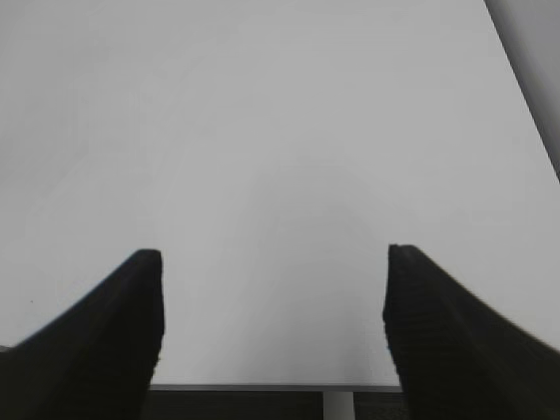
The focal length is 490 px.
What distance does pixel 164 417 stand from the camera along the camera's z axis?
3.968ft

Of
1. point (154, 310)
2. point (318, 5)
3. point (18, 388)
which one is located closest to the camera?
point (18, 388)

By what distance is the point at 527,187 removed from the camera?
43.7 cm

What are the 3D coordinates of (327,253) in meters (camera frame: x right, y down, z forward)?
(0.038, 0.035, 0.394)

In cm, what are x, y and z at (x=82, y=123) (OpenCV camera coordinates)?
(-18.5, -8.1, 45.7)

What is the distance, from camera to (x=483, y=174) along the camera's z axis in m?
0.442

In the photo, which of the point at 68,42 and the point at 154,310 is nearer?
the point at 154,310

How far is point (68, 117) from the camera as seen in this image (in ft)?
1.511

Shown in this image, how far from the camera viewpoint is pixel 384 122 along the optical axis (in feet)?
1.549

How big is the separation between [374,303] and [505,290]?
0.103 meters

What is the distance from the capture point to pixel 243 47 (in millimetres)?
524

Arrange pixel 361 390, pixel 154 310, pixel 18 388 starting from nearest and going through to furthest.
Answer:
pixel 18 388 < pixel 154 310 < pixel 361 390

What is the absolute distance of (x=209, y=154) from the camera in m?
0.443

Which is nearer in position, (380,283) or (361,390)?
(361,390)

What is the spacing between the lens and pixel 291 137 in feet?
1.501

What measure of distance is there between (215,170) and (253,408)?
0.944 m

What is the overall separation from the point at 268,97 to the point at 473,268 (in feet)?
0.811

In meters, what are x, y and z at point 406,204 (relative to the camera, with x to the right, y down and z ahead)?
(0.109, -0.005, 0.422)

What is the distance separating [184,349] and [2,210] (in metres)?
0.193

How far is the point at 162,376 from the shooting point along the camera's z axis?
0.340m

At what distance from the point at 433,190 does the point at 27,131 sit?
0.371m

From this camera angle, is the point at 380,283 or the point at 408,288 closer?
the point at 408,288

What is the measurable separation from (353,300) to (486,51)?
34.0 centimetres
